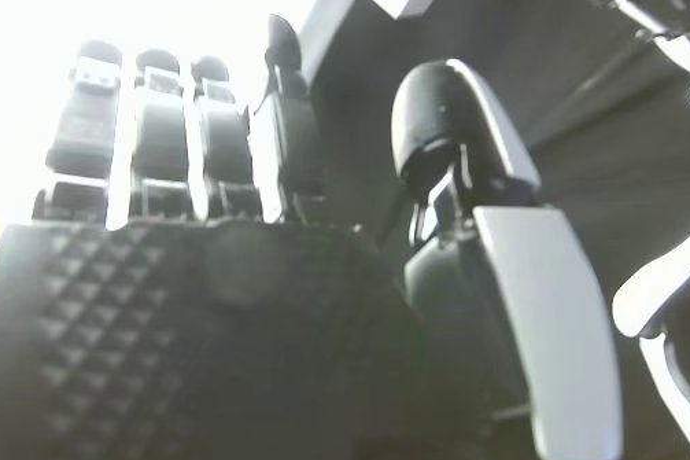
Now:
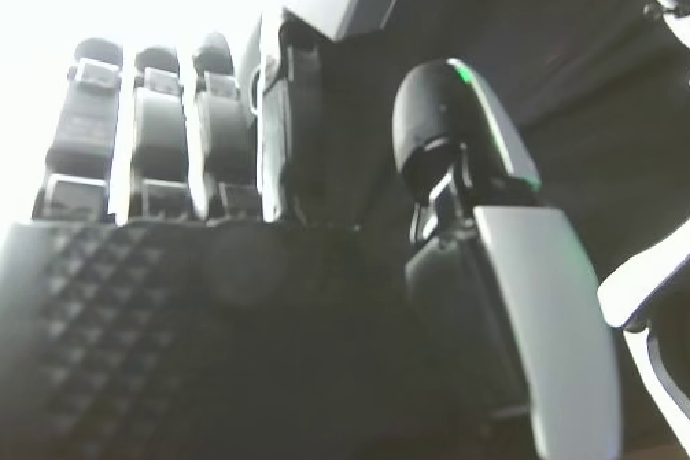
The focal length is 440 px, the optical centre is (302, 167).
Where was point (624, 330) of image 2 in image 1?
[640, 336]
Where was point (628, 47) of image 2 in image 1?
[642, 65]
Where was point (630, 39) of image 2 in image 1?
[643, 58]
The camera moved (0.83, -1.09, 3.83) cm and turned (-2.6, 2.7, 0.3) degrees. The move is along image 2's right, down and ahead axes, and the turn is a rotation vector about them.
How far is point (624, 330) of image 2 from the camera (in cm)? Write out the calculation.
Same point in image 1: (640, 336)
Lens distortion: too large to triangulate
Depth by eye ≈ 44.7 cm
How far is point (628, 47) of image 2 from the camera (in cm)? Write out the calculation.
Same point in image 1: (642, 65)
Lens distortion: too large to triangulate
Depth by eye ≈ 58.4 cm
